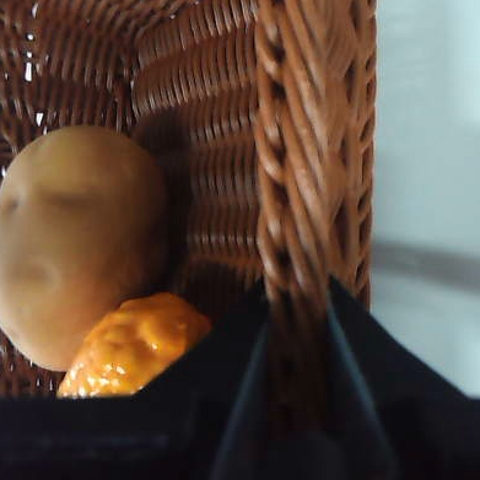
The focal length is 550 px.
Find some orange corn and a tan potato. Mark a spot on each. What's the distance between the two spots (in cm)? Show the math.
Orange corn: at (134, 345), depth ≈ 17.4 cm
Tan potato: at (65, 235), depth ≈ 18.9 cm
Gap in the image plane ≈ 4.3 cm
Depth gap = 18.9 − 17.4 = 1.5 cm
Distance = √(gap in the image plane² + depth gap²) = √(4.3² + 1.5²) = 4.6 cm
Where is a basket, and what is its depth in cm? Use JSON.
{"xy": [312, 112], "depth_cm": 11.2}
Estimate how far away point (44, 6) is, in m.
0.241
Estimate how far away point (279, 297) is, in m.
0.111
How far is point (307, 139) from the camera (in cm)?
11.1
